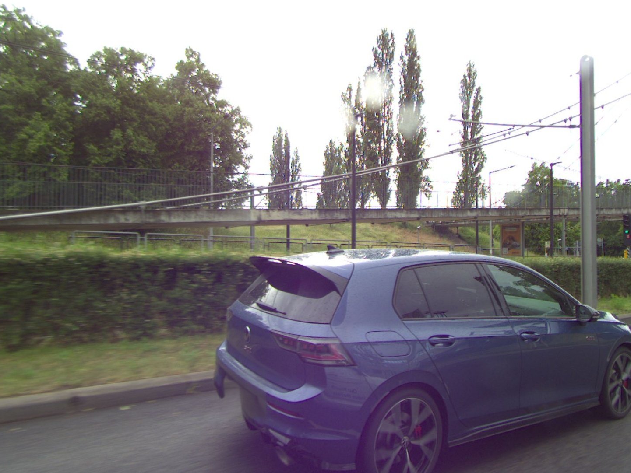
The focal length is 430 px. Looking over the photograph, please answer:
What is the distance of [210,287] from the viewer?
2.24m

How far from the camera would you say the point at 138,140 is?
32.8 meters

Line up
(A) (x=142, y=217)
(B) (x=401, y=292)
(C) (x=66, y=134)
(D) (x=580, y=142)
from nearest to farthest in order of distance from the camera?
(B) (x=401, y=292) < (D) (x=580, y=142) < (A) (x=142, y=217) < (C) (x=66, y=134)

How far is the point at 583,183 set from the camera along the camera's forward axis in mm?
9952

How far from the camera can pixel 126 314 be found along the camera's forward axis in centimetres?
613

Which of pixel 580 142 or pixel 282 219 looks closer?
pixel 580 142

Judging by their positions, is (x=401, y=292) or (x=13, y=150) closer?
(x=401, y=292)

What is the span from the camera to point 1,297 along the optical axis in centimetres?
545

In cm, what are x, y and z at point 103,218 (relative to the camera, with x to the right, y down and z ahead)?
(-604, -48, 1214)

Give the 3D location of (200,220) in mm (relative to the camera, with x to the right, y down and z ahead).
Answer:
(-4121, -545, 15353)

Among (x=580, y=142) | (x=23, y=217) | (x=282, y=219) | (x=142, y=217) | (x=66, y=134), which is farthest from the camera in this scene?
(x=66, y=134)

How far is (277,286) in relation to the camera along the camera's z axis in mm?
2402

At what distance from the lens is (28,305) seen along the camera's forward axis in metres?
5.49

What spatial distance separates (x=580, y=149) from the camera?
10.1m

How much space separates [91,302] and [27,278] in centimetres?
82

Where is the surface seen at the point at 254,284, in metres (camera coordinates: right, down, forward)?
(-0.34, 0.25, 2.34)

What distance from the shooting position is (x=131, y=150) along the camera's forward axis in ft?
106

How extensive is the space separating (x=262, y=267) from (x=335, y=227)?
53362mm

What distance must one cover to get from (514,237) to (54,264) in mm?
24070

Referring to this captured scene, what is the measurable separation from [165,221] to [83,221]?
9.13 ft

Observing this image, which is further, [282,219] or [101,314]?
[282,219]

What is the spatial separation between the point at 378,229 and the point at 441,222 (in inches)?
563

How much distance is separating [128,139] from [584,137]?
30475 millimetres
